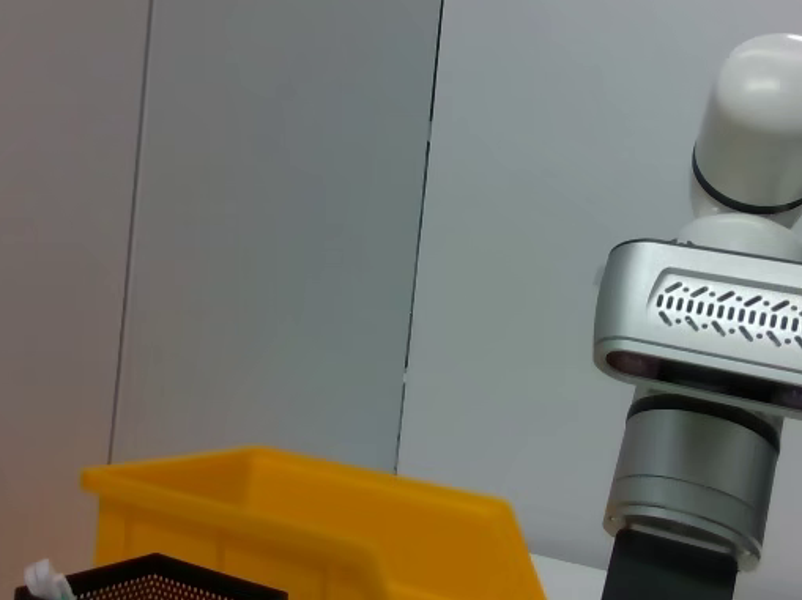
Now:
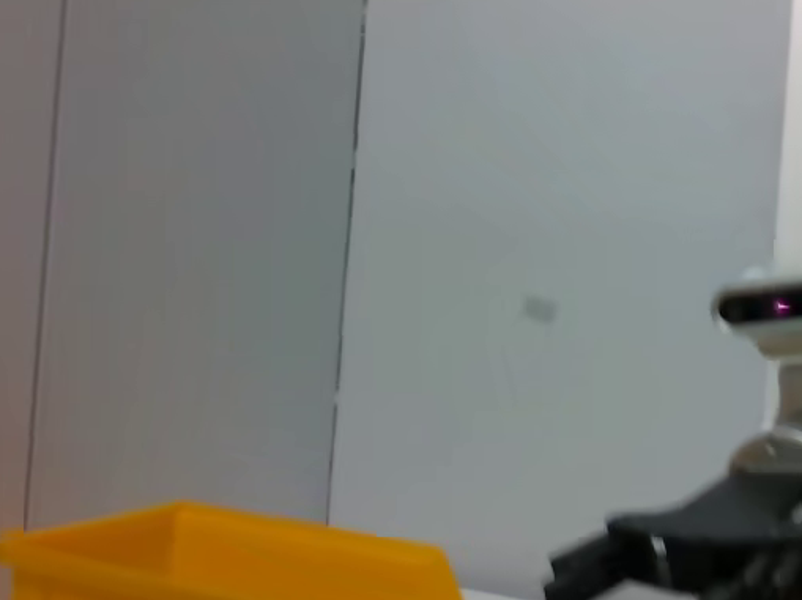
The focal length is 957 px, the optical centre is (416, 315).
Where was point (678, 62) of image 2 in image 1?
[769, 28]
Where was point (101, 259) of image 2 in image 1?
[188, 209]
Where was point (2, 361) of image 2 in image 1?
[93, 302]
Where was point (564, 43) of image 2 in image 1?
[652, 7]
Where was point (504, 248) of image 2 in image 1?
[582, 215]
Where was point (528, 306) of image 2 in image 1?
[604, 274]
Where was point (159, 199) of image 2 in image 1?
[244, 154]
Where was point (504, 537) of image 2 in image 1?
[571, 504]
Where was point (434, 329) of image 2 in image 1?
[507, 295]
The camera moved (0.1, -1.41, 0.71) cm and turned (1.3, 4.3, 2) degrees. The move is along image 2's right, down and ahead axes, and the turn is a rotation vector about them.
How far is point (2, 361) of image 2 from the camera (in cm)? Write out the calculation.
Same point in image 1: (93, 302)
Lens distortion: small
Corrected for the turn = (93, 302) rotated by (-1.3, -4.3, -2) degrees = (11, 337)
Disparity in y = 337 − 361 = -24 px
Pixels from centre = 337 − 315 = 22 px
Depth = (focal length × move down − pixels from centre × move ahead) ÷ disparity = (957 × (-1.41) − 22 × 0.71) ÷ (-24) = (-1349.37 − 15.62) ÷ (-24) = -1364.99 ÷ (-24) = 56.9 cm
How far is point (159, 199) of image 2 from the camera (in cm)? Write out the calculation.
Same point in image 1: (244, 154)
Lens distortion: small
Corrected for the turn = (244, 154) rotated by (-1.3, -4.3, -2) degrees = (164, 181)
Disparity in y = 181 − 199 = -18 px
Pixels from centre = 181 − 315 = -134 px
Depth = (focal length × move down − pixels from centre × move ahead) ÷ disparity = (957 × (-1.41) − (-134) × 0.71) ÷ (-18) = (-1349.37 − (-95.14)) ÷ (-18) = -1254.23 ÷ (-18) = 69.7 cm
